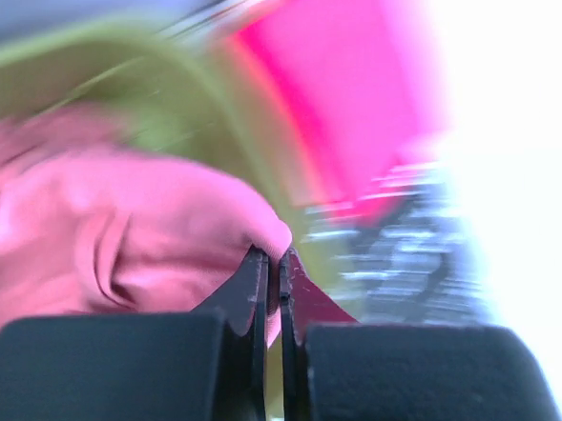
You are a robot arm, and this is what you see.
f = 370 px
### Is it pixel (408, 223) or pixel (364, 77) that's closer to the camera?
pixel (364, 77)

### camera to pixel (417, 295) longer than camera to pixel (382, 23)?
yep

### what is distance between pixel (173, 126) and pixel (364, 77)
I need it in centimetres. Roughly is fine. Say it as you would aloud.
eighteen centimetres

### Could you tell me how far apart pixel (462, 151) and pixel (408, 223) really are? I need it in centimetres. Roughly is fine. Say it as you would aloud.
thirteen centimetres

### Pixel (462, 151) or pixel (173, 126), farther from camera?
pixel (462, 151)

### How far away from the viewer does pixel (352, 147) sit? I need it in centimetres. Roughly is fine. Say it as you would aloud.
thirty-five centimetres

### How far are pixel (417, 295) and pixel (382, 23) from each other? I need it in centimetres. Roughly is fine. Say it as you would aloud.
thirty-eight centimetres

